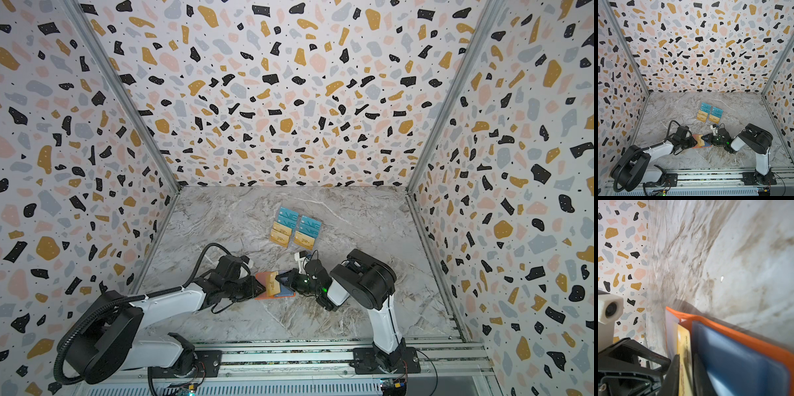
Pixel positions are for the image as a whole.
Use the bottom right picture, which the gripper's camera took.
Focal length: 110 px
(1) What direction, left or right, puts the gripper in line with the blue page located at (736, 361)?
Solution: Easy: right.
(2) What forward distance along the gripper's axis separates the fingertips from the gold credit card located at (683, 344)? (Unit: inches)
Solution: 0.3 in or so.
